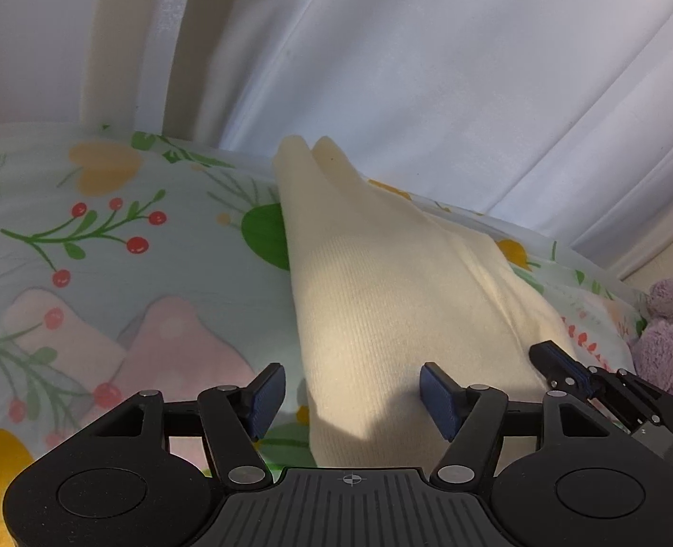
(1) Would you say the surface at column 358, row 391 or the floral bedsheet @ column 111, row 237 is farther from the camera?
A) the floral bedsheet @ column 111, row 237 B) the surface at column 358, row 391
Solution: A
(2) Which of the two, the surface at column 606, row 112 or the surface at column 225, row 310, is further from the camera?
A) the surface at column 606, row 112 B) the surface at column 225, row 310
Solution: A
(3) How far away from the viewer does the surface at column 250, row 203 sit?
A) 24 cm B) 41 cm C) 14 cm
Solution: A
(4) Pick the nearer of the surface at column 484, row 446 and the surface at column 174, row 392.
A) the surface at column 484, row 446 B) the surface at column 174, row 392
Solution: A
(5) Please compute the straight-line distance between the floral bedsheet @ column 111, row 237 and the surface at column 616, row 200.
A) 59 cm B) 28 cm
Solution: A
(6) Distance from the surface at column 484, row 446 to the surface at column 250, row 203?
A) 11 cm B) 22 cm C) 6 cm D) 41 cm
Solution: B
(7) How far off is the surface at column 616, row 200 from whoever took this picture?
A) 39 cm B) 19 cm C) 27 cm D) 13 cm
Solution: A
(8) How far apart, point to point, are the surface at column 174, row 392 and the surface at column 358, row 391?
A) 9 cm B) 18 cm C) 4 cm
Solution: A
